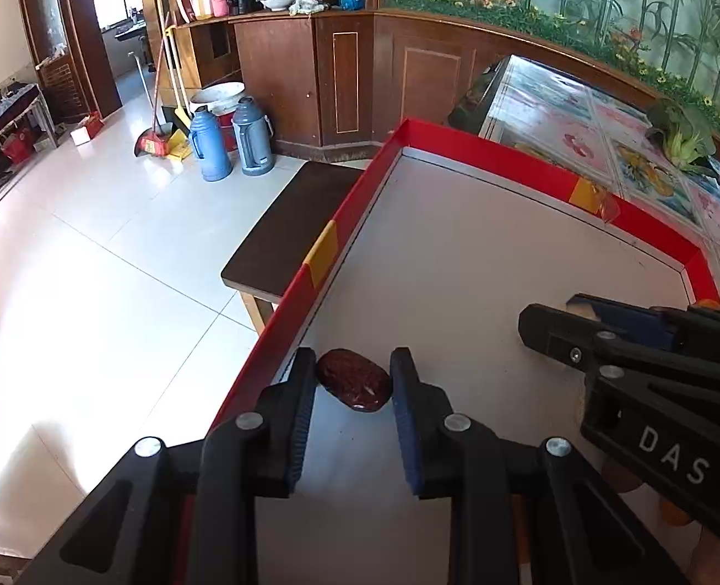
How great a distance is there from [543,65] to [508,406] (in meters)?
0.676

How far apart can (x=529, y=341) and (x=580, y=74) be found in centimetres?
128.5

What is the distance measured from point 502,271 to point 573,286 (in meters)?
0.046

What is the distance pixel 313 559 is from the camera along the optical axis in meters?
0.087

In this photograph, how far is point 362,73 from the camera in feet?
3.914

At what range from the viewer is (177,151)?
157.8 cm

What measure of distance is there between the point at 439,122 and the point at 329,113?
18.70 inches

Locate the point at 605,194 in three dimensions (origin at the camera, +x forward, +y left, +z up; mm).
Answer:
(172, -161, 61)

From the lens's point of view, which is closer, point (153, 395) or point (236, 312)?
point (153, 395)

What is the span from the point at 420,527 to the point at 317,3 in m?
1.445

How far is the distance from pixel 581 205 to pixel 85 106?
3.713 m

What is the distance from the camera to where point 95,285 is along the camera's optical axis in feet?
3.516

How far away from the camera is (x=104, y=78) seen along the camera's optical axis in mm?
1959

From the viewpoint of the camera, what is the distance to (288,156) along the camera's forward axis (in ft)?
5.070

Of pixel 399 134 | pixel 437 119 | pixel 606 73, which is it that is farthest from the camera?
pixel 437 119

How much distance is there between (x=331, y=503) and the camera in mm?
100

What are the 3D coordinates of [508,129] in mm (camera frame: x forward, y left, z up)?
(267, -139, 149)

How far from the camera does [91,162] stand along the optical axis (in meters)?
1.663

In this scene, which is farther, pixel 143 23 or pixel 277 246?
pixel 143 23

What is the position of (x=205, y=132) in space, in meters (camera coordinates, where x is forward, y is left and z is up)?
(1.225, 0.660, 0.679)

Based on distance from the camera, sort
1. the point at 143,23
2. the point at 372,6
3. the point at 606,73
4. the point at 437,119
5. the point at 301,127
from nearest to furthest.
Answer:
the point at 606,73 < the point at 372,6 < the point at 437,119 < the point at 301,127 < the point at 143,23

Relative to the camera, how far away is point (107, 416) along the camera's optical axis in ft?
2.586
